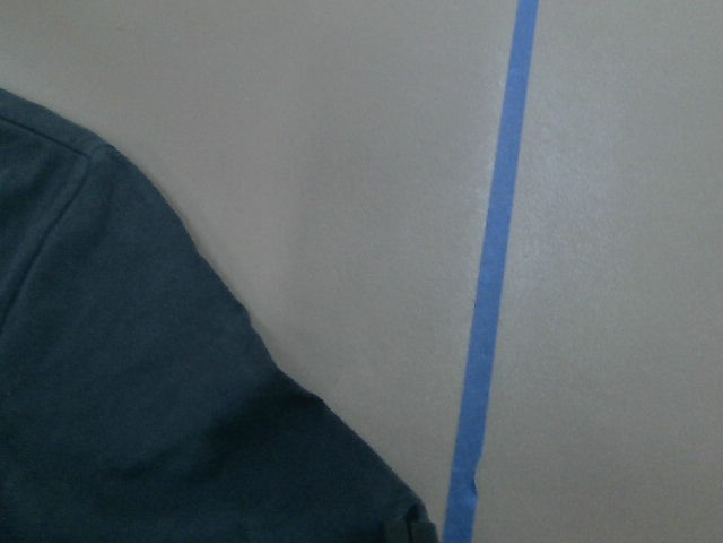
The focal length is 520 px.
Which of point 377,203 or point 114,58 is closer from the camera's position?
point 377,203

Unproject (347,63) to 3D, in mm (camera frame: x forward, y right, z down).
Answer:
(265, -8, -104)

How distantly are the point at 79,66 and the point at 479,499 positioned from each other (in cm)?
28.9

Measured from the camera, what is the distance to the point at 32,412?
205mm

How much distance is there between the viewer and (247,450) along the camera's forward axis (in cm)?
19.6

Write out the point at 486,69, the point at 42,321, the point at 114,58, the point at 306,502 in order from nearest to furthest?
the point at 306,502 → the point at 42,321 → the point at 486,69 → the point at 114,58

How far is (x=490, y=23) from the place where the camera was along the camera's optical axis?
0.27 meters

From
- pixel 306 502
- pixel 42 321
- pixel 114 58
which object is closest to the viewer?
pixel 306 502

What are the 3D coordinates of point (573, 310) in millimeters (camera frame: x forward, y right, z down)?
(207, 83, 16)

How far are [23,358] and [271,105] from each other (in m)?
0.16

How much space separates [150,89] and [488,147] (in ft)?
0.57

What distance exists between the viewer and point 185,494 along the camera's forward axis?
7.57 inches

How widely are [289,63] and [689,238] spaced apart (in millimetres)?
202

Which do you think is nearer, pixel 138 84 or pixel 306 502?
pixel 306 502

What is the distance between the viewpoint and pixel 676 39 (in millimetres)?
252

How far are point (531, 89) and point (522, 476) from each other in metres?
0.17

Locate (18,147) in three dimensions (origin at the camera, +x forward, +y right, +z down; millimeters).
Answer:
(257, -170, -60)

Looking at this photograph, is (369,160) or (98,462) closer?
(98,462)

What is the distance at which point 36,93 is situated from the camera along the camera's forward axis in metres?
0.28

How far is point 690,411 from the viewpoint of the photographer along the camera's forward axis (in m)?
0.19

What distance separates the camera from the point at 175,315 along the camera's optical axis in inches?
8.68

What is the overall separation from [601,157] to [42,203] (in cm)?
25.6

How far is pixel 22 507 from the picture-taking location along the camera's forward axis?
0.637 feet
